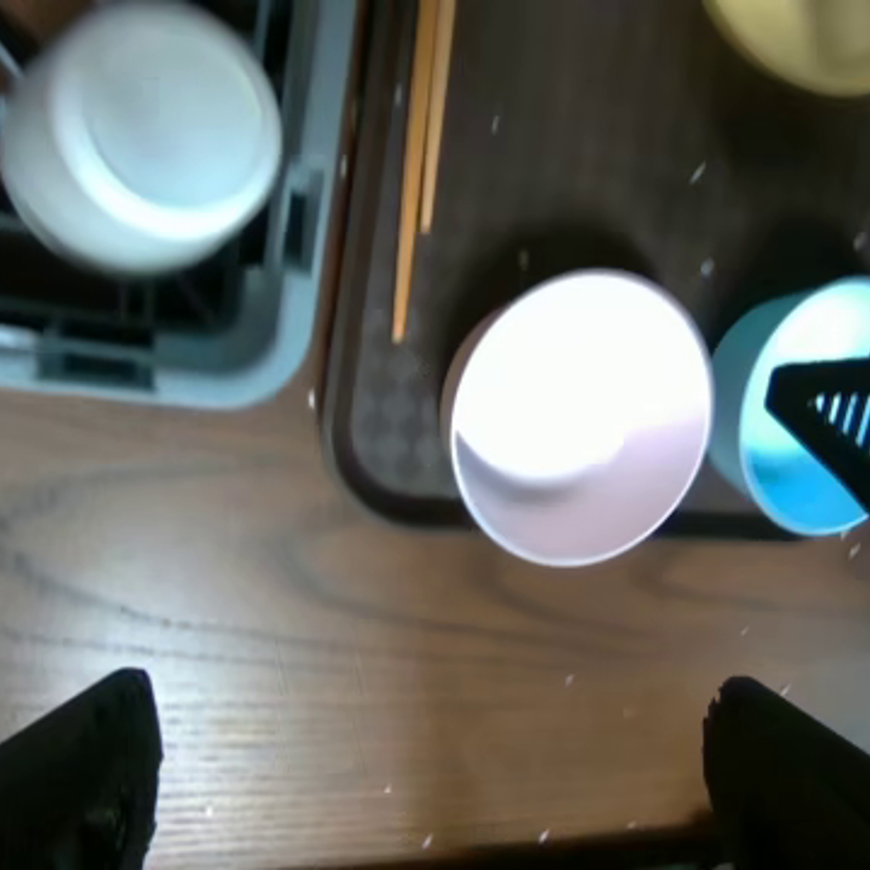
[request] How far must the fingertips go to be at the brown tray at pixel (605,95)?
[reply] I'd put it at 0.314 m.
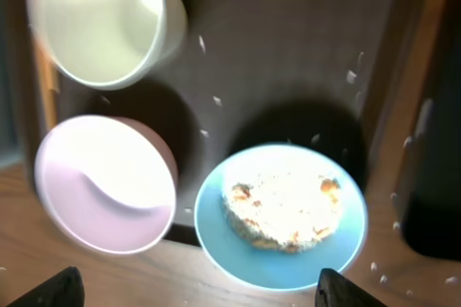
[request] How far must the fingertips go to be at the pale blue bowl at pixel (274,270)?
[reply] I'd put it at 0.177 m.
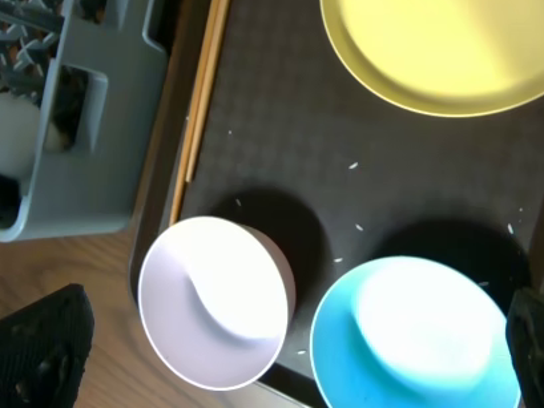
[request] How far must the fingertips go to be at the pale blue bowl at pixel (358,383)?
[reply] I'd put it at 0.222 m.
